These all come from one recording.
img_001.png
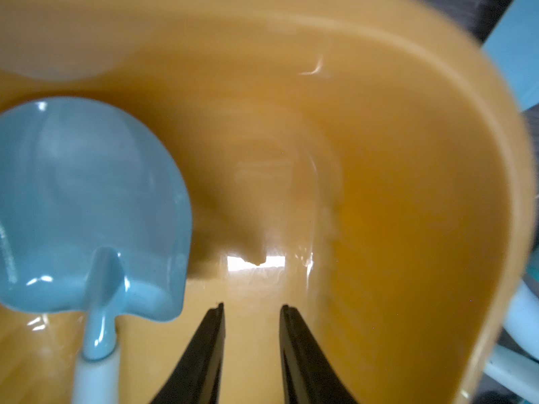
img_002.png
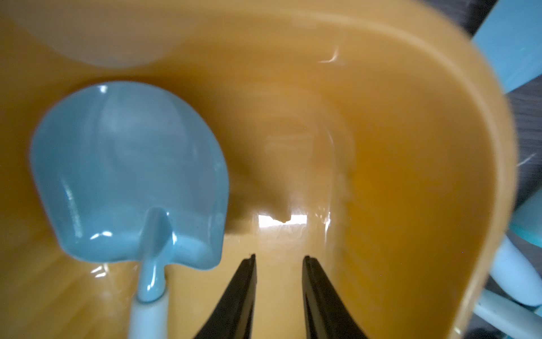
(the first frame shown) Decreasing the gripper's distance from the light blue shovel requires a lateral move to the left.
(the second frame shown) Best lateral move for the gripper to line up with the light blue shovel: left.
